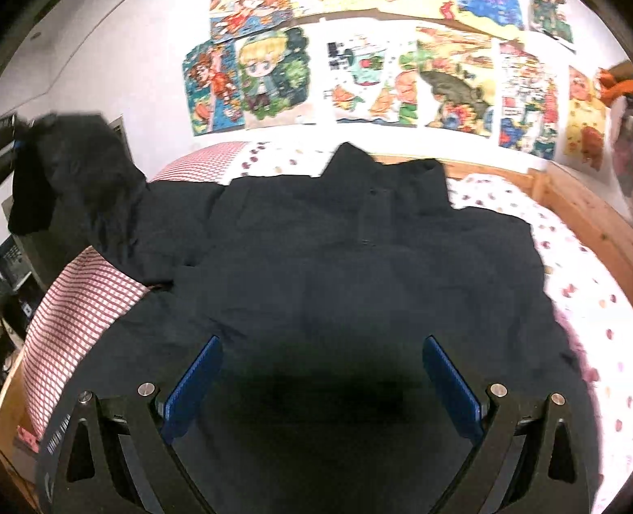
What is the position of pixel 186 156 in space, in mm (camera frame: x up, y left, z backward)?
(220, 281, -468)

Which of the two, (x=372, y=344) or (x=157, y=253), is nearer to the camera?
(x=372, y=344)

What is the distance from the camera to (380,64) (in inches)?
22.18

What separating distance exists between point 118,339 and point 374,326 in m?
0.24

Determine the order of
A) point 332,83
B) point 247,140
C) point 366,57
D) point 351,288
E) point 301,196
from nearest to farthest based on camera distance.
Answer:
point 351,288, point 301,196, point 366,57, point 332,83, point 247,140

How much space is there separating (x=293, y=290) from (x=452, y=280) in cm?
15.9

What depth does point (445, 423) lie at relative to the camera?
0.412 feet

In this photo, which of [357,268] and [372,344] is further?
[357,268]

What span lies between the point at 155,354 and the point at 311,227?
0.749 ft

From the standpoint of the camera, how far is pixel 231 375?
0.17 metres

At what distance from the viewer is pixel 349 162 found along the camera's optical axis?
39.4cm

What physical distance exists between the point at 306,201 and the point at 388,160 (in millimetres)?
422

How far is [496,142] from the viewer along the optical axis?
0.59 meters

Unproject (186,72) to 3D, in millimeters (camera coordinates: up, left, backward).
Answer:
(709, 495, -674)

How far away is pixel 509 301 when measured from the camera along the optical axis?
0.675 ft

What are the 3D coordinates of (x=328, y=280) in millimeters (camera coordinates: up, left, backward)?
(-21, -11, -230)

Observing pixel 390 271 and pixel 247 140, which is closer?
pixel 390 271

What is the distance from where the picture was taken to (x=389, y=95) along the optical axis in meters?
0.61

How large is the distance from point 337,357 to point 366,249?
0.454ft

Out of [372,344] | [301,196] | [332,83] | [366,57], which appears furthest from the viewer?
[332,83]

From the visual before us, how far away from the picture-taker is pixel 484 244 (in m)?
0.28

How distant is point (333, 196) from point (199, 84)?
77.6 centimetres

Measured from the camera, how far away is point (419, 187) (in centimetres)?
37.2
